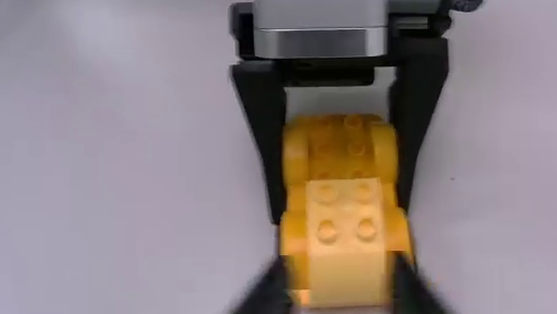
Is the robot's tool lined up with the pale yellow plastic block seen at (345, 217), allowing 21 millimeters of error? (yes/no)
No.
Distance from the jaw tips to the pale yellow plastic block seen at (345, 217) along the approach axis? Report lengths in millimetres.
Approx. 79 millimeters.
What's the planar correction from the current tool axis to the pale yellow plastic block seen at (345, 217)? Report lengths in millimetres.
2 millimeters to the right and 47 millimeters down.
